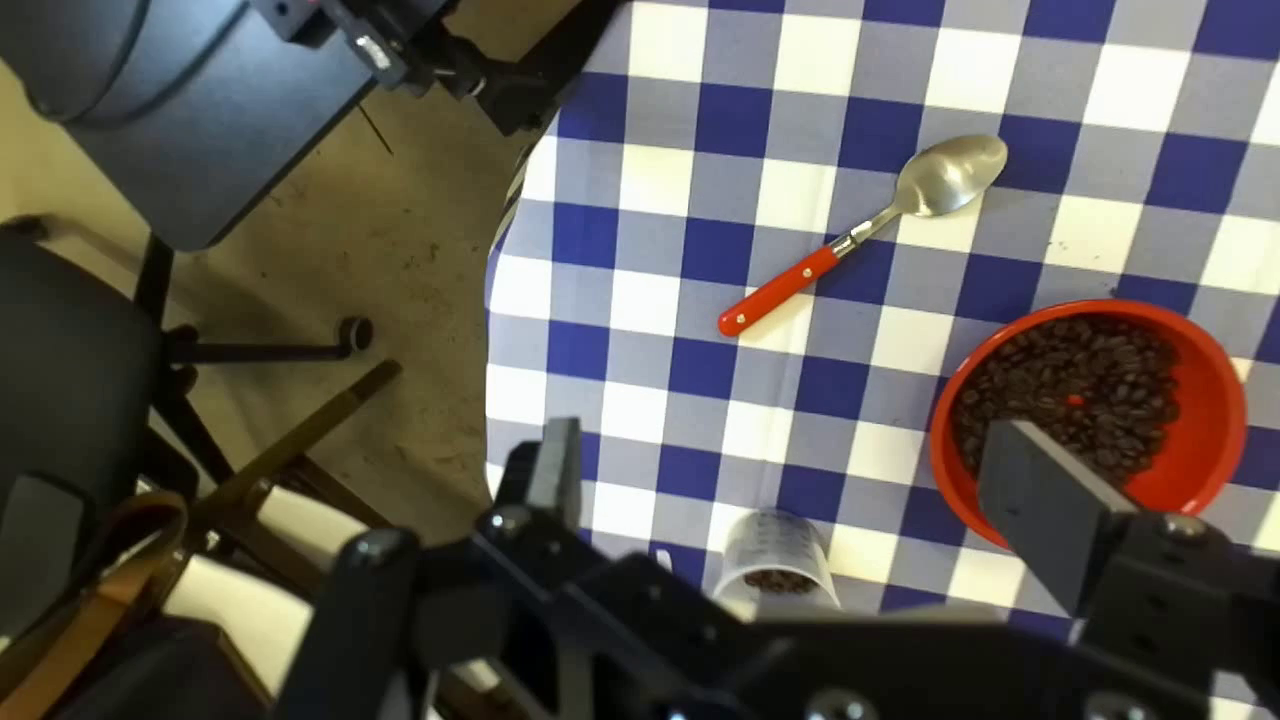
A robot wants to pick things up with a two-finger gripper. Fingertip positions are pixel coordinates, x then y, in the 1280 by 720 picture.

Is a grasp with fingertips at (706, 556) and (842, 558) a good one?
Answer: Yes

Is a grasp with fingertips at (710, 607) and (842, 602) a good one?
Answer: No

